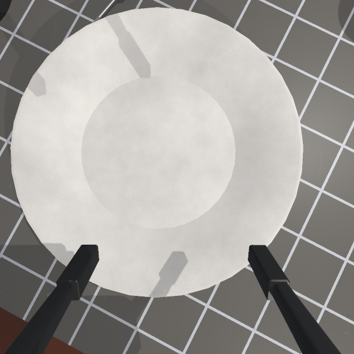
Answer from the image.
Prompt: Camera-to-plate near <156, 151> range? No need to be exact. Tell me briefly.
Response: Roughly 0.23 meters from the viewpoint.

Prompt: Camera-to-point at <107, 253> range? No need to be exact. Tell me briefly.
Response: Roughly 0.21 meters from the viewpoint.

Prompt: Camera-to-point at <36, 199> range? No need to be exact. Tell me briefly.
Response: Roughly 0.21 meters from the viewpoint.

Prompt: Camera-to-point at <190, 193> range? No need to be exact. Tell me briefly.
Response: Roughly 0.23 meters from the viewpoint.

